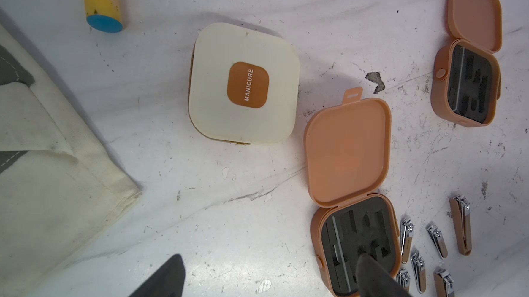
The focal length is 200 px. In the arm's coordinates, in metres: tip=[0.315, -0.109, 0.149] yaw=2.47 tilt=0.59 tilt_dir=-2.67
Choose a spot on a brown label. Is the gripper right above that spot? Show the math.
Brown label: pixel (249, 79)
Spot straight below the gripper: (242, 209)
Gap right in the picture ≈ 0.002 m
Gap up in the picture ≈ 0.126 m
Picture right, in the arm's axes = (cos(yaw), sin(yaw)) = (cos(2.47), sin(2.47)) = (-0.783, 0.622)
Picture up, in the arm's axes = (-sin(yaw), cos(yaw)) = (-0.622, -0.783)
Move = gap right · picture right + gap up · picture up = 0.002 · (-0.783, 0.622) + 0.126 · (-0.622, -0.783) = (-0.080, -0.097) m
Target = tip + move = (0.315, -0.109) + (-0.080, -0.097) = (0.235, -0.206) m
Distance to move = √((-0.080)² + (-0.097)²) = 0.126 m
Lined up (within 0.02 m)? 0.126 ≥ 0.02, so no
